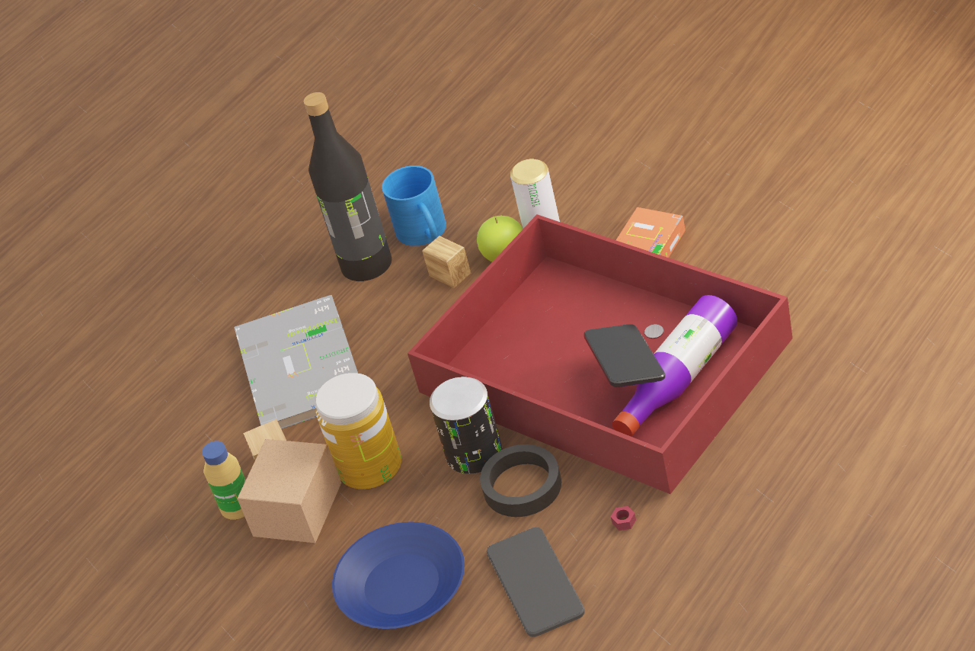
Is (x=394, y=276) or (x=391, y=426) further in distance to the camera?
(x=394, y=276)

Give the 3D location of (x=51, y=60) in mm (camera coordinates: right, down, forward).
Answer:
(-751, -456, 3436)

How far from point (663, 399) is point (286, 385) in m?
0.53

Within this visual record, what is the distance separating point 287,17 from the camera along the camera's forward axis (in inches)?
133.46

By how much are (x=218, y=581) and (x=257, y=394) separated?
0.31m

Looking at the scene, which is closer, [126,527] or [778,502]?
[778,502]

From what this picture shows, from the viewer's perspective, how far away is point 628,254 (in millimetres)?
2699

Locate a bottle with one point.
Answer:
[345,197]

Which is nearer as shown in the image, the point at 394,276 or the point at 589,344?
the point at 589,344

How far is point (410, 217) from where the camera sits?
2.86 m

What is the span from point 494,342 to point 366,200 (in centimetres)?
27.4

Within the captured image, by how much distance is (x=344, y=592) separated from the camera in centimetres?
242.7

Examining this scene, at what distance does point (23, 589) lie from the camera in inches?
100.61

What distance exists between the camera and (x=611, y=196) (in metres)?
2.89

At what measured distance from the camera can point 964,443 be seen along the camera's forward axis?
2.43 meters

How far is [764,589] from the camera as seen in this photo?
2329mm

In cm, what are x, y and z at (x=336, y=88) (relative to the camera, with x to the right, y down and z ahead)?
(-24.3, -38.1, 321.4)

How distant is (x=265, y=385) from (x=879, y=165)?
918mm
